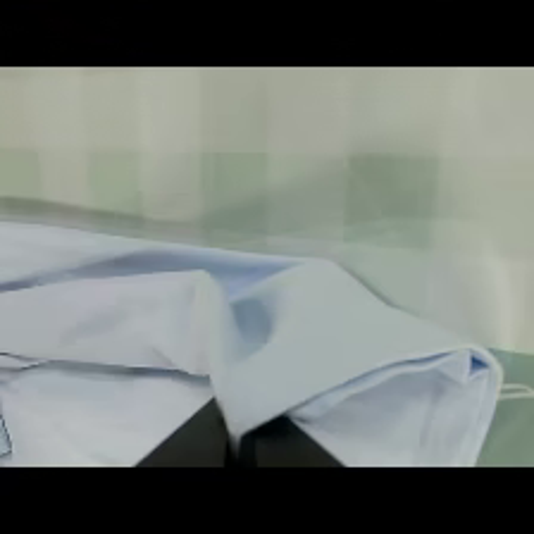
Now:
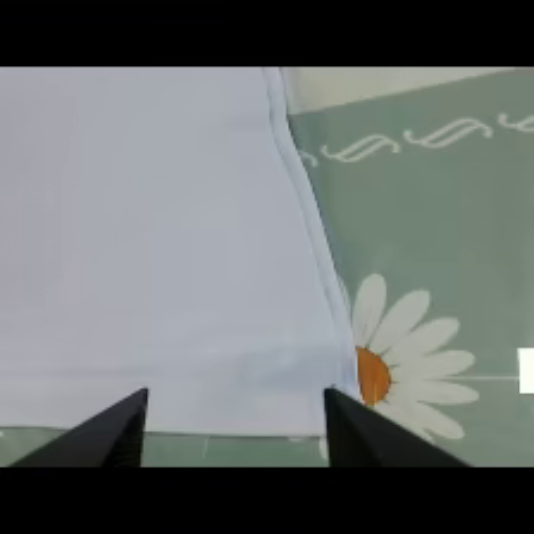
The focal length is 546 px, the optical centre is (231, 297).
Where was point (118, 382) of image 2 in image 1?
out of view
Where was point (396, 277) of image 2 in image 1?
out of view
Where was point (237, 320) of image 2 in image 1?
out of view
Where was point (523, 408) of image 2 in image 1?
out of view
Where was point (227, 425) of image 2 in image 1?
out of view
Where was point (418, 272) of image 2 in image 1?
out of view
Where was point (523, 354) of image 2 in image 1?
out of view
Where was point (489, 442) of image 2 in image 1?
out of view
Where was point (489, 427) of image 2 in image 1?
out of view
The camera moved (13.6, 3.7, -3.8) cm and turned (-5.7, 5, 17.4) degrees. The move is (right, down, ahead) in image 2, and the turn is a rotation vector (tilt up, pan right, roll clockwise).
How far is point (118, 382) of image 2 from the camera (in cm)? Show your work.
Same point in image 1: out of view, so can't triangulate
Estimated depth ~ 37.9 cm
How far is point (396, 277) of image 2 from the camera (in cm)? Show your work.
Same point in image 1: out of view, so can't triangulate
Estimated depth ~ 27.6 cm
